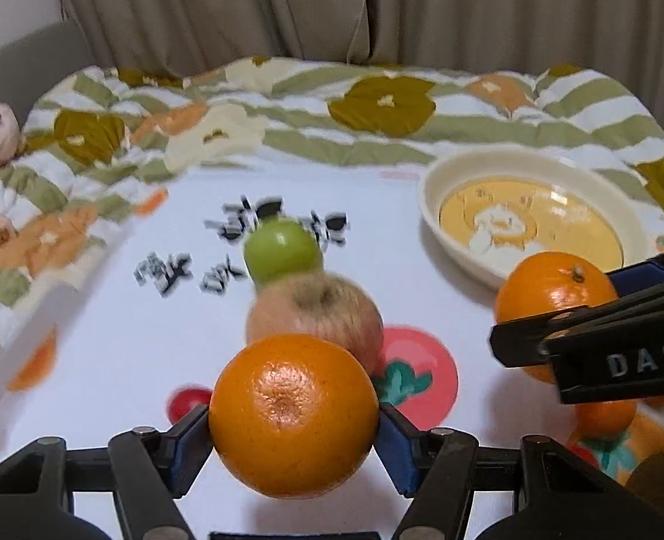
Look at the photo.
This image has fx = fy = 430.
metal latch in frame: no
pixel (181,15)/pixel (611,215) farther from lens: pixel (181,15)
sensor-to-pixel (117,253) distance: 14.2 inches
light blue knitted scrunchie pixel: not visible
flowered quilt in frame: yes
